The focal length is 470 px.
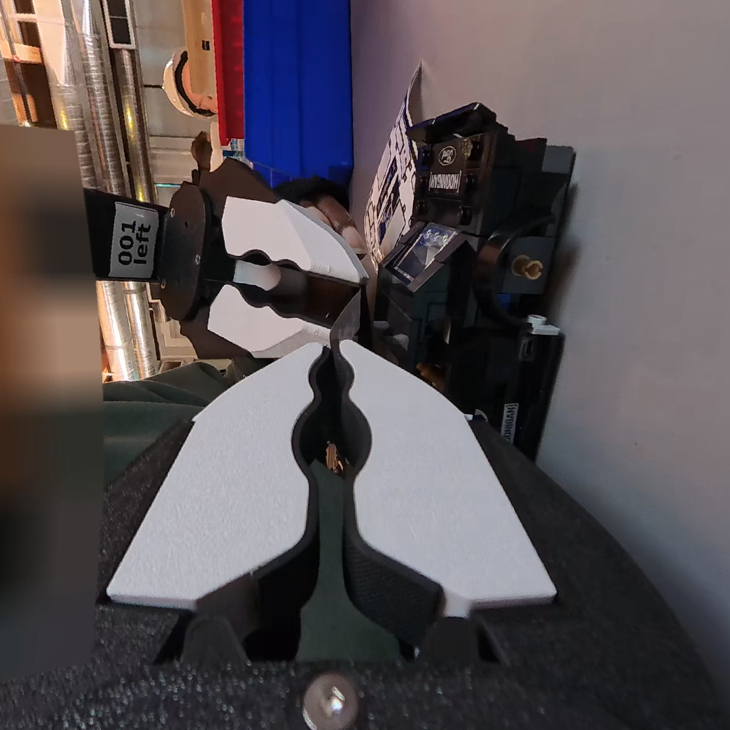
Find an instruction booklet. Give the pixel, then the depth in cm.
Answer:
[389, 180], 28.6 cm

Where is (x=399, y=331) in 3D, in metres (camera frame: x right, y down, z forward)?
(0.009, -0.011, 0.150)

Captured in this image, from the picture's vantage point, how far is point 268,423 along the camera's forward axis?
0.308ft

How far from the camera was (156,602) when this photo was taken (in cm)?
6.0

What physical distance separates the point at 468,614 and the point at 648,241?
87 mm

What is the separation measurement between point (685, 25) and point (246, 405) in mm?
115

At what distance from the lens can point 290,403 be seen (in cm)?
10.0

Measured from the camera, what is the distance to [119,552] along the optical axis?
0.218 ft

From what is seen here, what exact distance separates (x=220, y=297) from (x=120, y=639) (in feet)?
0.63

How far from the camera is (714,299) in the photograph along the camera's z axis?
0.09 m

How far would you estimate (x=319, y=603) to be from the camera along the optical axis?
10.72 inches

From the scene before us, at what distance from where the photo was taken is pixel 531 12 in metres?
0.15

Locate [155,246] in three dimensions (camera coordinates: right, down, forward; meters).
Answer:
(-0.124, -0.069, 0.265)

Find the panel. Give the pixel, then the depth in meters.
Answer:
(344, 322), 0.182 meters

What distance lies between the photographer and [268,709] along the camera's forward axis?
4.8 cm

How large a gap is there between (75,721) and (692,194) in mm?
125
